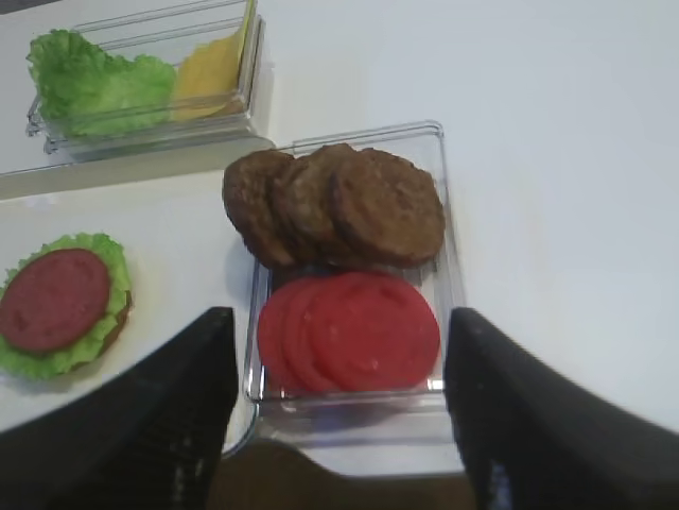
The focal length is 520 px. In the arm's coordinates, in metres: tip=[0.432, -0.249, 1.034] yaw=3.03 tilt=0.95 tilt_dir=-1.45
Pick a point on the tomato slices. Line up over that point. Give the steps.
Tomato slices: pixel (351, 330)
Where the gripper would land: (450, 464)
Error right in the picture ≈ -0.048 m
Error up in the picture ≈ 0.072 m
Picture right, in the arm's axes = (cos(yaw), sin(yaw)) = (cos(3.03), sin(3.03)) = (-0.994, 0.111)
Picture up, in the arm's axes = (-sin(yaw), cos(yaw)) = (-0.111, -0.994)
Move = error right · picture right + error up · picture up = -0.048 · (-0.994, 0.111) + 0.072 · (-0.111, -0.994) = (0.040, -0.077) m
New position = tip + move = (0.432, -0.249) + (0.040, -0.077) = (0.472, -0.326) m
Distance to move = √(0.040² + (-0.077)²) = 0.087 m
Already lined up (within 0.02 m)? 0.087 ≥ 0.02, so no
